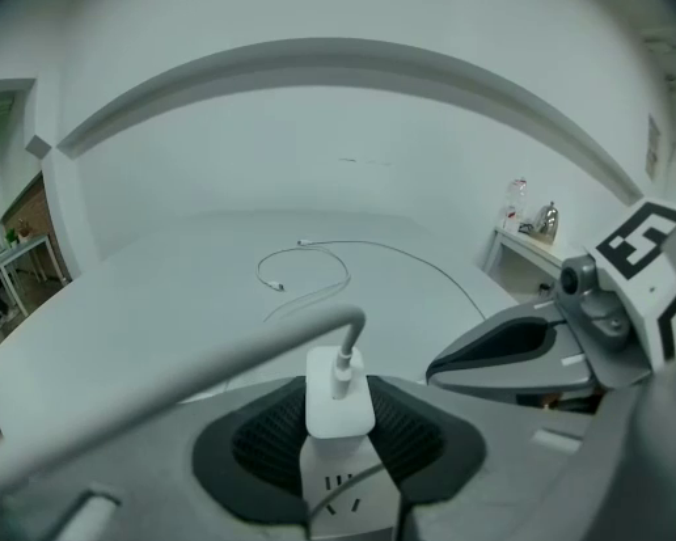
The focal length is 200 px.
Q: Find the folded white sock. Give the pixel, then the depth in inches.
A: This photo doesn't show any folded white sock.
Q: I'd like to know which is nearer the camera: point (358, 126) or point (218, 249).
A: Point (218, 249)
Q: Where in the image do you see a small white charger, and how far from the camera (in inches)?
A: (338, 398), 3.5 inches
